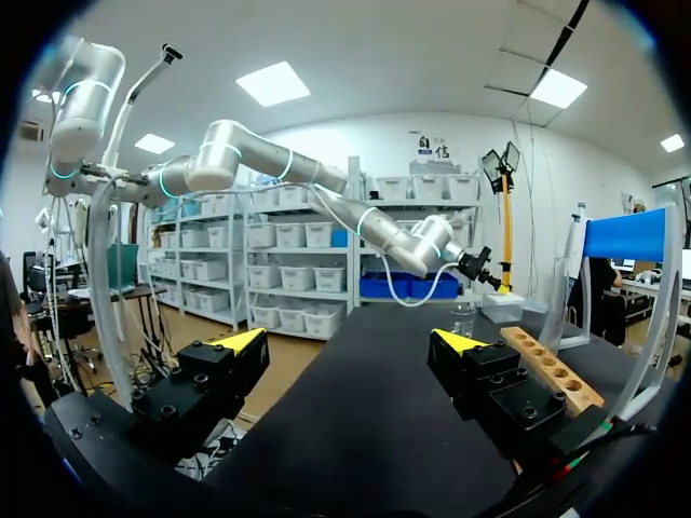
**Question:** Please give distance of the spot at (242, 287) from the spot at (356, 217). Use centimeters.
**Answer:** 239.4 cm

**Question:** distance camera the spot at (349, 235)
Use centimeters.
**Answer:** 200.6 cm

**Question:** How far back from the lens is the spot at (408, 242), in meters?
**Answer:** 0.603 m

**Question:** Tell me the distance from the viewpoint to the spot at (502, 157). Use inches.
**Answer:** 55.5 in

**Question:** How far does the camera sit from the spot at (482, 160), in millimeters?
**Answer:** 1833 mm

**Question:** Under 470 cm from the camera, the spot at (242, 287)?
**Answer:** yes

